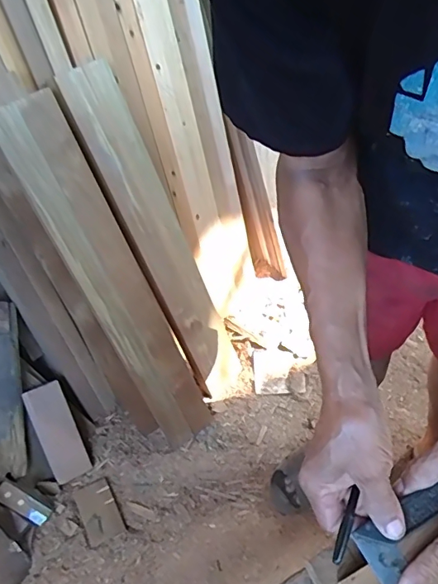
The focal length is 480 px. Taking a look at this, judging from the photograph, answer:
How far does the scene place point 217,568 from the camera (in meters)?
0.931

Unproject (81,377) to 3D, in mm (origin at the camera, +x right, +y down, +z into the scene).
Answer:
(-309, 195, 1081)

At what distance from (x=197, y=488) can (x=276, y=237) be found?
71.9 centimetres

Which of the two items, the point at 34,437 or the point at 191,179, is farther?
the point at 191,179

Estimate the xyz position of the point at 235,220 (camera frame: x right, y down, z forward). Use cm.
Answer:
(4.6, -19.0, 128.1)

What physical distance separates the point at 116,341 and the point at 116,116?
1.447 ft

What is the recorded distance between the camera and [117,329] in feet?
3.156

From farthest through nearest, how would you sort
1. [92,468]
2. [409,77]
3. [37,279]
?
[92,468] → [37,279] → [409,77]

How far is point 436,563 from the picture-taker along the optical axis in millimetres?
342

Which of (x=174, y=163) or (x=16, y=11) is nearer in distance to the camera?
(x=16, y=11)

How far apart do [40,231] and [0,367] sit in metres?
0.315

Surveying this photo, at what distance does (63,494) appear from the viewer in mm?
1026

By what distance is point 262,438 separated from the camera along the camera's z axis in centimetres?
112.3

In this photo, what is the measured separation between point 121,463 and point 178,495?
152 mm

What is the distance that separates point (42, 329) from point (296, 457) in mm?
628

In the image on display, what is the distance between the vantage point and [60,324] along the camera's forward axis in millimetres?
1020

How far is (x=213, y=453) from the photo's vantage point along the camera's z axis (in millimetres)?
1107

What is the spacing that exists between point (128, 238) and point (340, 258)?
634mm

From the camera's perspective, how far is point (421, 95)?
286 millimetres

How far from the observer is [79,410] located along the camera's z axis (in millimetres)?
1103

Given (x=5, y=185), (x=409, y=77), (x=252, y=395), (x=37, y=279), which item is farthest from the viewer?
(x=252, y=395)

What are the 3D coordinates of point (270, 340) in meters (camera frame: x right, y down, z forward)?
(0.140, 0.133, 1.273)
